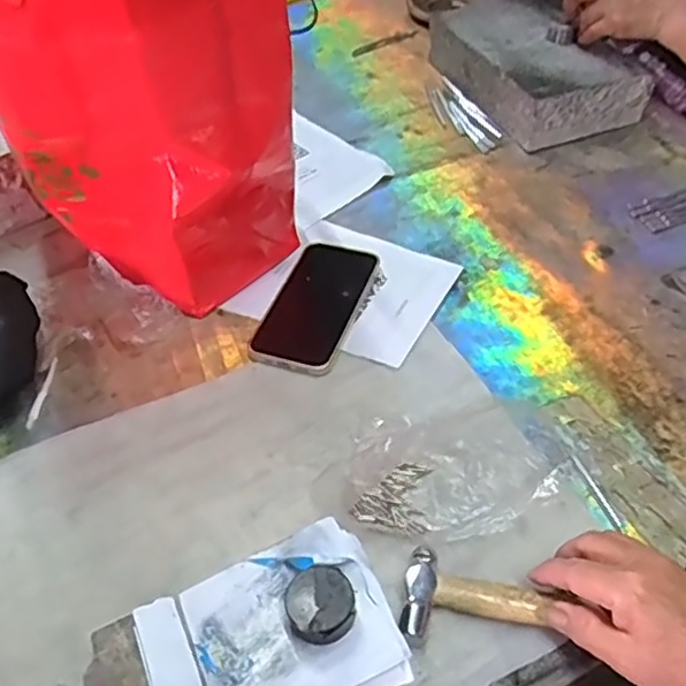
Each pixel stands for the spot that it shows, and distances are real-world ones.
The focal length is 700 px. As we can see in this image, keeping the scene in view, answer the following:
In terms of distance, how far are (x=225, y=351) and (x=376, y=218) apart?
0.712 ft

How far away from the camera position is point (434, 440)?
1.696 ft

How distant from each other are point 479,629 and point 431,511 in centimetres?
8.8

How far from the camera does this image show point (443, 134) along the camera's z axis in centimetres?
79.0

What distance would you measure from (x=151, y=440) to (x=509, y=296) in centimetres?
32.6

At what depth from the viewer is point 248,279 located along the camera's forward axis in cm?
62.8

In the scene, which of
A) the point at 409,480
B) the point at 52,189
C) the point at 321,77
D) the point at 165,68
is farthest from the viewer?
the point at 321,77

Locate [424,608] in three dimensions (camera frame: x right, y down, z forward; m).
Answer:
(0.050, 0.164, 0.426)

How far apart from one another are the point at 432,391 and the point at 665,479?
18.0 centimetres

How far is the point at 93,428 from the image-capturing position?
54.0 centimetres

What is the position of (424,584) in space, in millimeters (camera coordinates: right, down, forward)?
(51, 151, 433)

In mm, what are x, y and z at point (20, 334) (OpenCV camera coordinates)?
(-254, -6, 559)

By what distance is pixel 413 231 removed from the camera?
0.682 m

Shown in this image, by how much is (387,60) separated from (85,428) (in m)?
0.602

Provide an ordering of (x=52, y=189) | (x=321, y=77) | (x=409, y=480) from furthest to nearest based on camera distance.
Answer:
(x=321, y=77) → (x=52, y=189) → (x=409, y=480)

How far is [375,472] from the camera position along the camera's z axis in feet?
1.633

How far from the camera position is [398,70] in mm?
873

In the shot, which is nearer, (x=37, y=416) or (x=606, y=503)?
(x=606, y=503)

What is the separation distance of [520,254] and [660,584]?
369 mm

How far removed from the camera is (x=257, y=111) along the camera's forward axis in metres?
0.531

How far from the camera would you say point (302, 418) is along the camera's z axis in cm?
53.9

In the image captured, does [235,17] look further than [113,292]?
No

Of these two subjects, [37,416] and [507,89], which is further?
[507,89]
